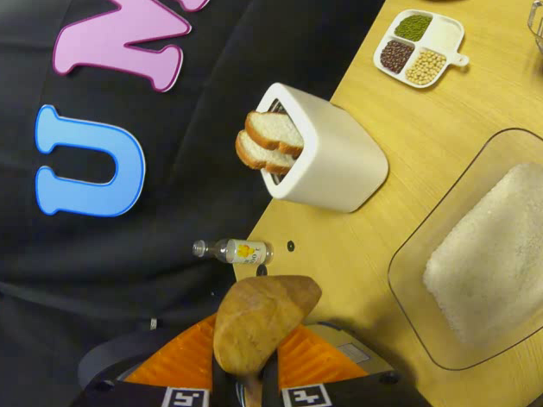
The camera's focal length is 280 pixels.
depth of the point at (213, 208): 764mm
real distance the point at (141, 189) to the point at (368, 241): 548mm
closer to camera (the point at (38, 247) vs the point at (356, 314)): The point at (356, 314)
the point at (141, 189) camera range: 648mm
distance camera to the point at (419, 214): 357mm
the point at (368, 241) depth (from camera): 434mm
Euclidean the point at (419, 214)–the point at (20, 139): 867mm
